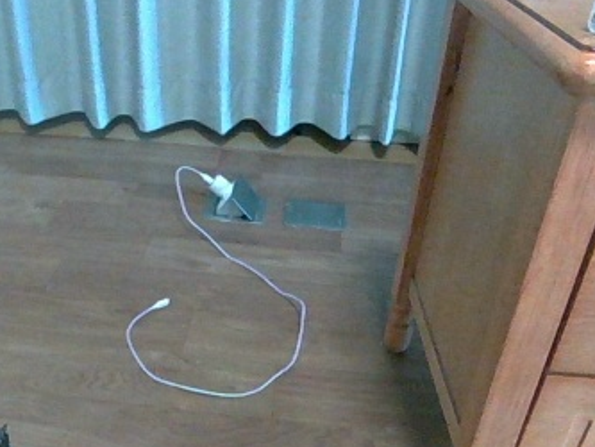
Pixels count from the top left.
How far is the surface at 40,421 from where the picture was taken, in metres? I'd estimate 0.854 metres.
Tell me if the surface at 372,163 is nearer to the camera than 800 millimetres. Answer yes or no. No
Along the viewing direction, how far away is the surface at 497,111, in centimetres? Maybe 63.3 centimetres.
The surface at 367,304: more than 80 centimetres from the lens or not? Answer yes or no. Yes
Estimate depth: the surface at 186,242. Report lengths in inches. Looks like 51.4 inches.
